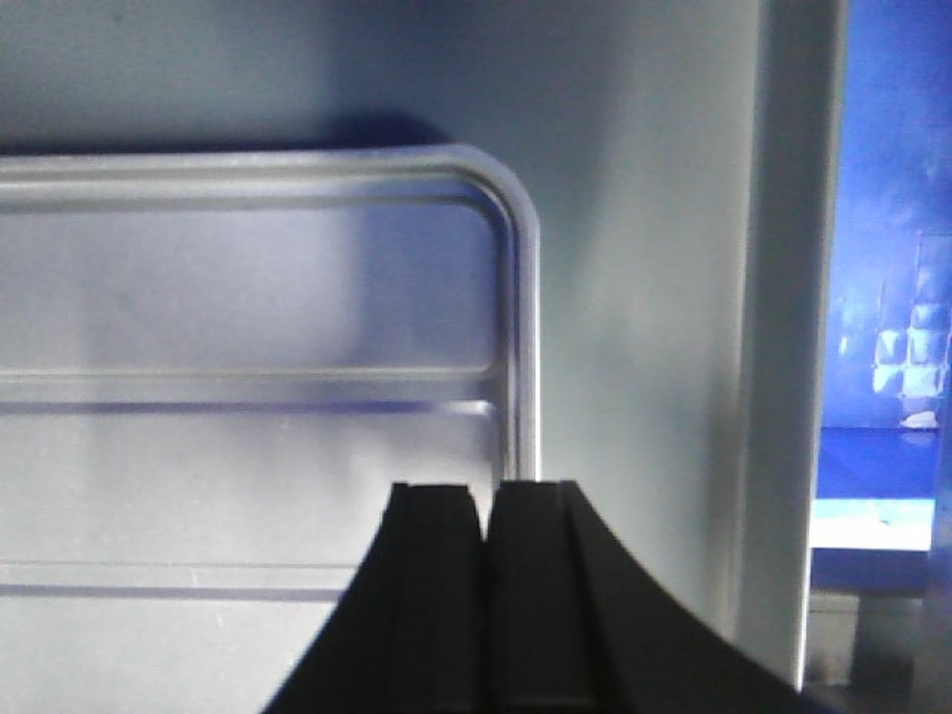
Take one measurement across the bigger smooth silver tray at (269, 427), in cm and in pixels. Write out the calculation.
Real size ≈ 9.4 cm
Edges: (269, 153), (269, 597)
Size in the image = 597 − 153 = 444 px
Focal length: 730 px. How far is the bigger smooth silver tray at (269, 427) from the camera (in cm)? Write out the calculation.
Distance from the camera = focal length × real size / size in the image = 730 × 9.4 / 444 = 15.5 cm
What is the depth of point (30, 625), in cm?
16.5
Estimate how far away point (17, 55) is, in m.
0.150
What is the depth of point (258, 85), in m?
0.148
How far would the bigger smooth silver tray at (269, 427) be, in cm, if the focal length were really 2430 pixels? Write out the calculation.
Distance from the camera = focal length × real size / size in the image = 2430 × 9.4 / 444 = 51.4 cm
